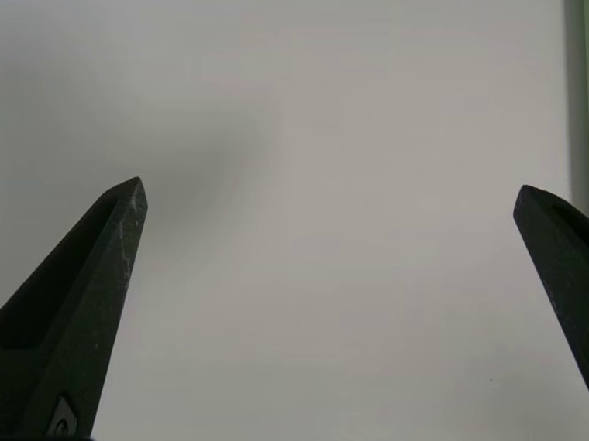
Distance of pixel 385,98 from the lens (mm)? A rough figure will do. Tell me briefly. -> 293 mm, roughly.
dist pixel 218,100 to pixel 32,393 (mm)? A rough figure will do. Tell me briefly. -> About 247 mm, straight-line.
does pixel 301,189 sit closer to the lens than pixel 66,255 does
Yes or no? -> no
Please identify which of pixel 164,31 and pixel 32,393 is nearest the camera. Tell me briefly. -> It looks like pixel 32,393 is nearer.
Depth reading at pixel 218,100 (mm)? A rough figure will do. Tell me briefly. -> Somewhere near 294 mm.
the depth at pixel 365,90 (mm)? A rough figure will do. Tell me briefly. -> I'd say 293 mm.
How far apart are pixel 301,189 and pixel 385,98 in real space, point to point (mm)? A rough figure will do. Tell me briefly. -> Close to 73 mm.
